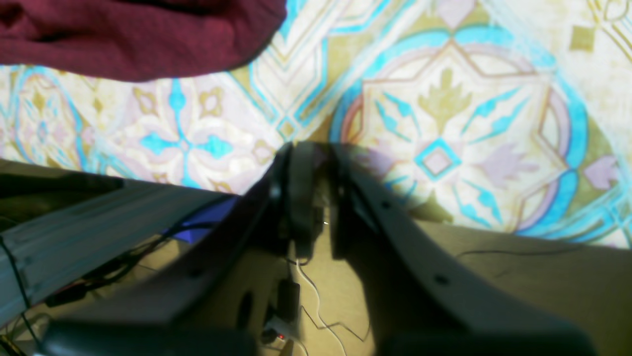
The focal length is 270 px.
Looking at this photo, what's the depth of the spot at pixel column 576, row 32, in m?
0.073
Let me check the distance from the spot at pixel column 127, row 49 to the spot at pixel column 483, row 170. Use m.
0.163
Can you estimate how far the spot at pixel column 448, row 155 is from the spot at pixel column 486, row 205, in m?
0.023
